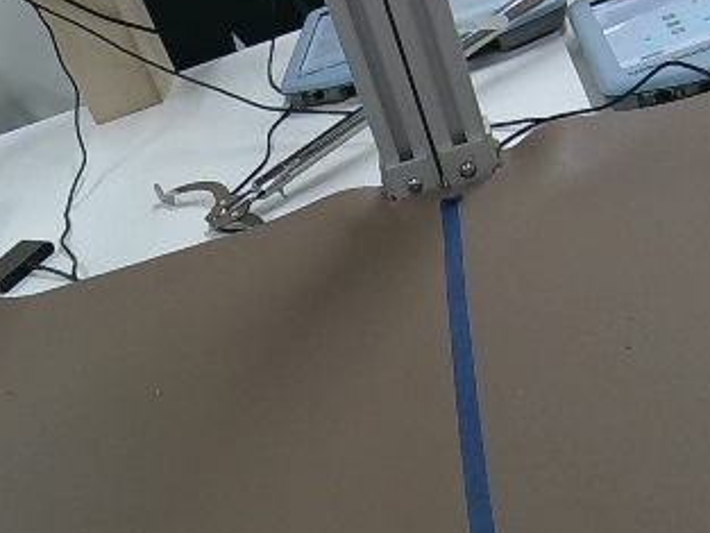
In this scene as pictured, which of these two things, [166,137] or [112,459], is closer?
[112,459]

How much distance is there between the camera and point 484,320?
1.710ft

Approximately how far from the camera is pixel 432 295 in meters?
0.555

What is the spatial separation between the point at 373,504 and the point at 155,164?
2.472ft

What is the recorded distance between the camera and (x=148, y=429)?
541mm

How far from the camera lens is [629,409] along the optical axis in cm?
43.7

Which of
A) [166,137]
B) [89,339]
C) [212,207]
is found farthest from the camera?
[166,137]

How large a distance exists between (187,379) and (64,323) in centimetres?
14.4

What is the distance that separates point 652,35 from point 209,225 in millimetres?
413

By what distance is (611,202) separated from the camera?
56.9cm

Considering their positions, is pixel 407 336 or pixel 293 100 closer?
pixel 407 336

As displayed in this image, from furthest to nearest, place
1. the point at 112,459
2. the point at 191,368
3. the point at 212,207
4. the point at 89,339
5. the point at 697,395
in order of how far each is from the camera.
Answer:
the point at 212,207 → the point at 89,339 → the point at 191,368 → the point at 112,459 → the point at 697,395

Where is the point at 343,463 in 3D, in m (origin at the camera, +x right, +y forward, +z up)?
(-0.005, 0.468, -0.089)

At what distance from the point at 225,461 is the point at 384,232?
18.8 cm

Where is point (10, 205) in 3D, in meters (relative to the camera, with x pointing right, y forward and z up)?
(-0.391, 1.181, 0.069)

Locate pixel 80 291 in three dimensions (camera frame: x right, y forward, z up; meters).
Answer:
(-0.185, 0.701, -0.017)

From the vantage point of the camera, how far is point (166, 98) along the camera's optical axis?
128.9 centimetres

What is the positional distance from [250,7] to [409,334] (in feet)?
3.704

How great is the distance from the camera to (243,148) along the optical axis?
107.9 cm

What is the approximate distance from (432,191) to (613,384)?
0.707 feet

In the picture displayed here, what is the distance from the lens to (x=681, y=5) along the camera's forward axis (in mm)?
931

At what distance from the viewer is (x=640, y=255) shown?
20.57 inches

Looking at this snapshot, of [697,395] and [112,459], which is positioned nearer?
[697,395]
